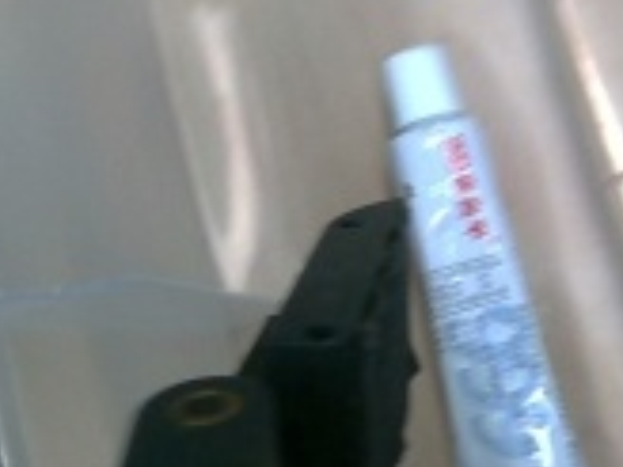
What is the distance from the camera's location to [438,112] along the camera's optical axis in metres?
0.172

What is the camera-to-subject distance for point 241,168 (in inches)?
7.93

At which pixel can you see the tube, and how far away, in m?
(507, 385), 0.151 m

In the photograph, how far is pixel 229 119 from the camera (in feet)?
0.667

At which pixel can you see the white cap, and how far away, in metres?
(423, 77), 0.175 metres

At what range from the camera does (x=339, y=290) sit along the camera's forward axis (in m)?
0.084

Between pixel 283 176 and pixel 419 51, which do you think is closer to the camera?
pixel 419 51

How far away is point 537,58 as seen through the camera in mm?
190

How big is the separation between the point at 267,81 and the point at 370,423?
137 mm

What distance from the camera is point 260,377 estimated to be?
0.253 ft

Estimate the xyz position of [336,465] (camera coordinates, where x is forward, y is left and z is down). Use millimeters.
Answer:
(77, -3, 21)

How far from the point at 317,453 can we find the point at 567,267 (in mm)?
121

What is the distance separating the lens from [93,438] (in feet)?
0.659

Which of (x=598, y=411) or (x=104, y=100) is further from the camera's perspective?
(x=104, y=100)

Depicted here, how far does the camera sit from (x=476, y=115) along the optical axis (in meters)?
0.191

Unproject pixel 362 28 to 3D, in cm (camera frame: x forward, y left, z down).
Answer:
(20.0, -1.3, -4.9)

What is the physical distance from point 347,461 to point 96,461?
13.6 centimetres

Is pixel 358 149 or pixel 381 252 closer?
pixel 381 252

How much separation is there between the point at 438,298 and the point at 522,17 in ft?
0.246
